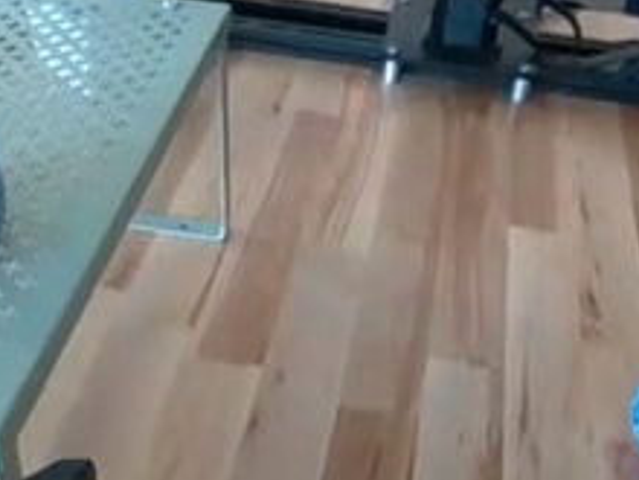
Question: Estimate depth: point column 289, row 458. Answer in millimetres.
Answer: 464

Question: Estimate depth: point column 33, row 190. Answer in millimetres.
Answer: 368

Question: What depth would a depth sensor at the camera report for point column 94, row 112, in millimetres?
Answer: 420

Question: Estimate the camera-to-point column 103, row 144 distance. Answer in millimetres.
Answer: 398

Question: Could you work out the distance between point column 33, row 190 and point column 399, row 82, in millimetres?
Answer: 485

